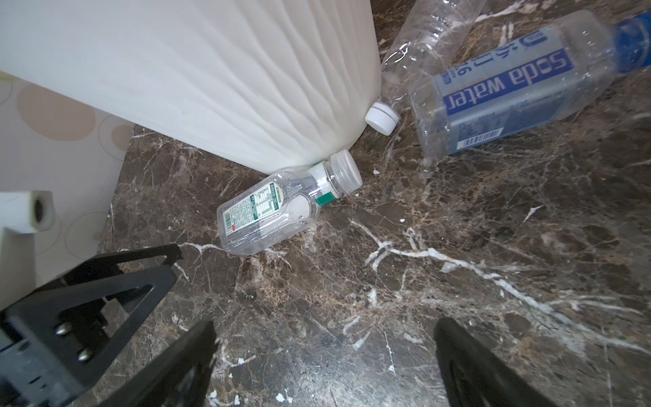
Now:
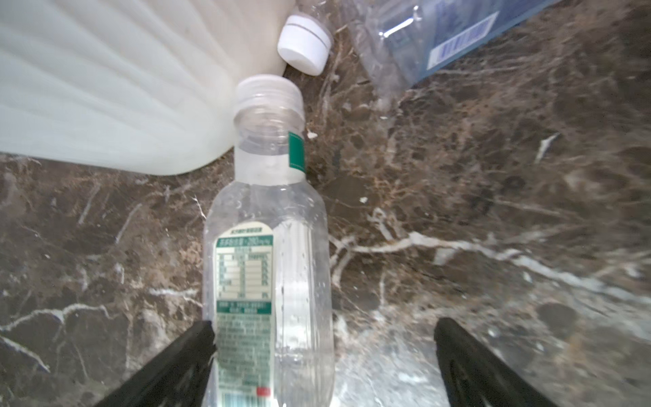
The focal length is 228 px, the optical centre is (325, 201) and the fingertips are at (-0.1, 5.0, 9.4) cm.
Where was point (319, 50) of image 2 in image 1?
[390, 123]
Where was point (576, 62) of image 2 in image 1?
[565, 161]
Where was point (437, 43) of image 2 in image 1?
[462, 139]
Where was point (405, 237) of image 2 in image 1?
[425, 250]
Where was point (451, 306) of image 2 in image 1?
[447, 300]
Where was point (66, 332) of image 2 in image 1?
[202, 259]
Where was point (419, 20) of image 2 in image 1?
[448, 130]
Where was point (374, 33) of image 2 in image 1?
[423, 130]
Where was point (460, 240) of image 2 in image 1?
[461, 260]
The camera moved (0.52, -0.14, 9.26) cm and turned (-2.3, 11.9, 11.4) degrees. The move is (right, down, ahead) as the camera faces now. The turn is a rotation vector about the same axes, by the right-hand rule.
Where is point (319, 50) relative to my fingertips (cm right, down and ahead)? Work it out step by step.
Same point in image 1: (390, 123)
Lens distortion: small
Without the rotation = (390, 123) rotated by (2.3, -11.9, -11.4) degrees = (325, 109)
Shift in y = 109 - 50 = 59 px
Pixels from centre = 109 - 201 = -92 px
Depth = (focal length × move down - pixels from centre × move ahead) / shift = (228 × (-0.14) - (-92) × 9.26) / 59 = (-31.92 - (-851.92)) / 59 = 820 / 59 = 13.9 cm
Right of the camera ≈ -0.3 cm
Down from the camera ≈ -8.6 cm
From the fingertips = (right, down, depth) - fingertips = (-0.3, -8.6, 13.9) - (-0.1, 5.0, 9.4) = (-0.2, -13.6, 4.5) cm
Would closing now pinch that exact spot? no
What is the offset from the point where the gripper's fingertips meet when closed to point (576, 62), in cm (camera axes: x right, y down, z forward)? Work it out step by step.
Same point in image 1: (565, 161)
Lens distortion: small
Without the rotation = (565, 161) rotated by (2.3, -11.9, -11.4) degrees = (473, 123)
Shift in x = 473 - 576 = -103 px
Pixels from centre = 473 - 325 = 148 px
Depth = (focal length × move right - pixels from centre × move ahead) / shift = (228 × 0.52 - 148 × 9.26) / (-103) = (118.56 - 1370.48) / (-103) = -1251.92 / (-103) = 12.2 cm
Right of the camera ≈ 13.5 cm
Down from the camera ≈ -7.0 cm
From the fingertips = (right, down, depth) - fingertips = (13.5, -7.0, 12.2) - (-0.1, 5.0, 9.4) = (13.6, -12.0, 2.8) cm
Would closing now pinch that exact spot? no
